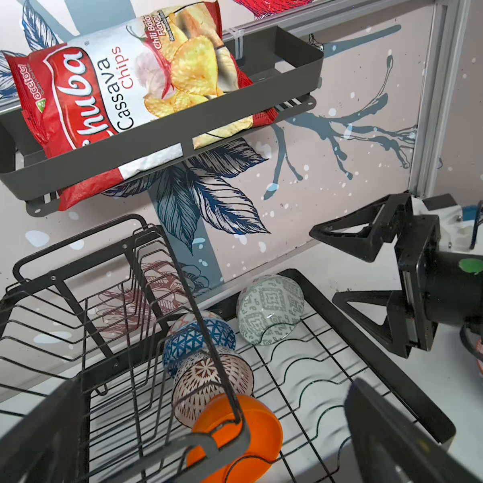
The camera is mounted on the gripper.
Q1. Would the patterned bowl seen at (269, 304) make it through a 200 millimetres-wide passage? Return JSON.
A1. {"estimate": true}

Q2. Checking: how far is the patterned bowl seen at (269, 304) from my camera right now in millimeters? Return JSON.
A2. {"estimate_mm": 490}

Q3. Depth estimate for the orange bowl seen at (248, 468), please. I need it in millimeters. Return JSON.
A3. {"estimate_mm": 322}

